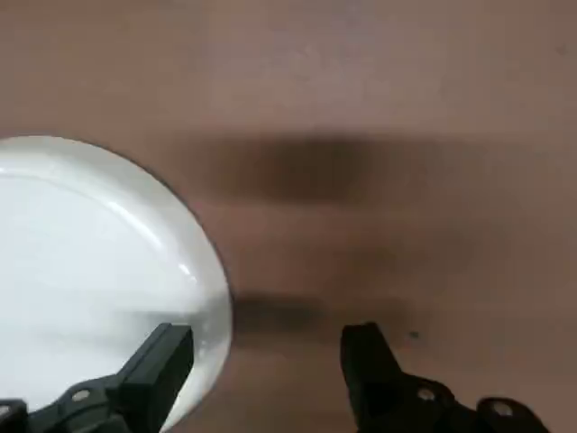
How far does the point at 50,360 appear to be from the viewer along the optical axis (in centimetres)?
17.4

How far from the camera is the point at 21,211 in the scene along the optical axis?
0.496 feet

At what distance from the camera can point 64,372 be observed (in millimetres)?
176

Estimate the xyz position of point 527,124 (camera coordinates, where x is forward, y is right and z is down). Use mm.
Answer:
(145, 100, -40)

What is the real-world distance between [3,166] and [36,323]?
0.077 m

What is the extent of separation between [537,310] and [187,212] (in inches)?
6.96

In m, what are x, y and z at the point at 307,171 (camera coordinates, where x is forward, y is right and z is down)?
(0.160, 0.008, -0.022)

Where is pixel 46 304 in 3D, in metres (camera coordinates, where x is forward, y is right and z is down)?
(0.165, -0.117, 0.040)

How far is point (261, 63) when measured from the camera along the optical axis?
0.149m

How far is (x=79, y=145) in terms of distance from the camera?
0.537 feet

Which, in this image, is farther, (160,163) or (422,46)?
(160,163)

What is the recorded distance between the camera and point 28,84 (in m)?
0.161

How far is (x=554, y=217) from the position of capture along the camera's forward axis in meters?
0.155

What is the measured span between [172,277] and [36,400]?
0.108 m

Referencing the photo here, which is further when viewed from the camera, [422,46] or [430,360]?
[430,360]

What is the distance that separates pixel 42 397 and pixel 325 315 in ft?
0.503

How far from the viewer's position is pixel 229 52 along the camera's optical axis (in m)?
0.149

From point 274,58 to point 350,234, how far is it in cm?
8.5

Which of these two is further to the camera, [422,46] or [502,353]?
[502,353]

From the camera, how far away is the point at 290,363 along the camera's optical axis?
0.190 metres
